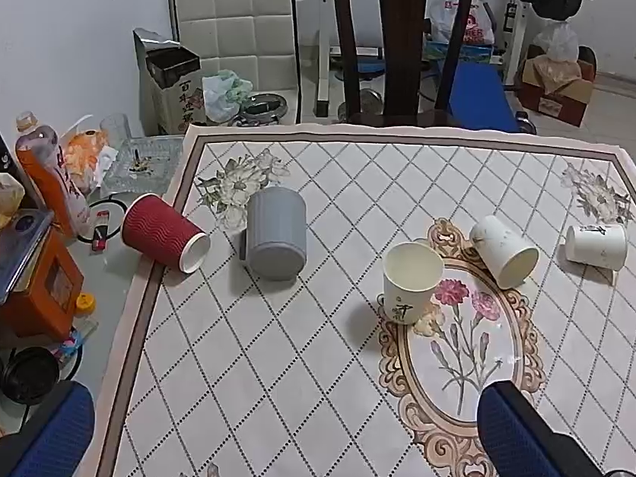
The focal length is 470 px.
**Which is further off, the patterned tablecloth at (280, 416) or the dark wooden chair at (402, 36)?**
The dark wooden chair

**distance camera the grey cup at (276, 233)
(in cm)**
Around 58.6 centimeters

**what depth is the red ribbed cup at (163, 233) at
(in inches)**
Around 24.1 inches

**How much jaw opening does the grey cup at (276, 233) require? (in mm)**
Around 81 millimeters

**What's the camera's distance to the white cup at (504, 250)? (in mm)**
Around 559 millimeters

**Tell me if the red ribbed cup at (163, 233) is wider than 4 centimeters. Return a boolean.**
True

